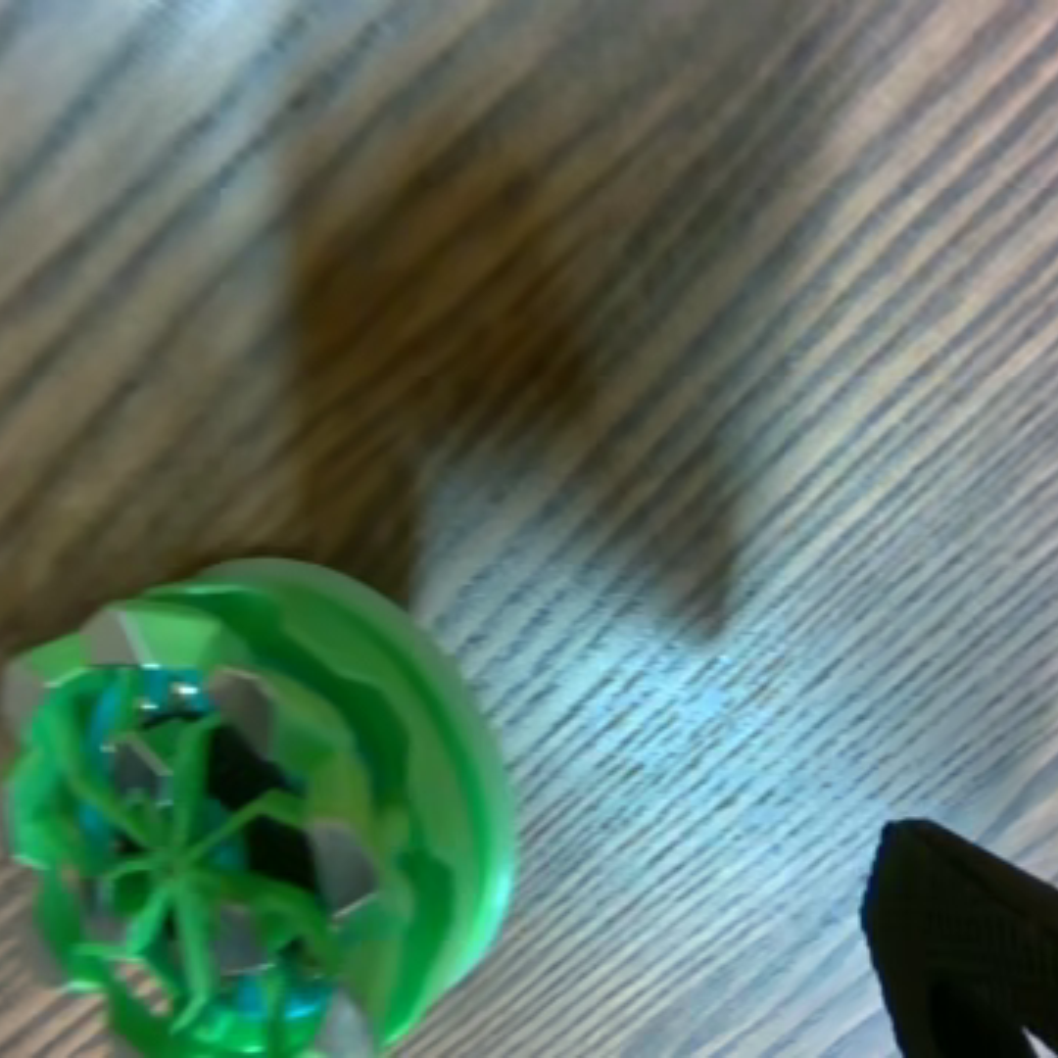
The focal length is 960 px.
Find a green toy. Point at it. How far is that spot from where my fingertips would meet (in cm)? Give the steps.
Where the fingertips would meet: pixel (398, 875), depth ≈ 9.5 cm
Green toy: pixel (263, 794), depth ≈ 8.5 cm
Forward = object depth − fingertip depth = 8.5 − 9.5 = -1.0 cm
Right of the fingertips ≈ -1.2 cm
Down from the fingertips ≈ -1.1 cm
Total distance = √(forward² + right² + down²) = √((-1.0)² + (-1.2)² + (-1.1)²) = 1.9 cm
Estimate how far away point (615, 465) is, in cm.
11.0
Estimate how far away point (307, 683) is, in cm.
8.4
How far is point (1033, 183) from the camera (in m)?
0.099
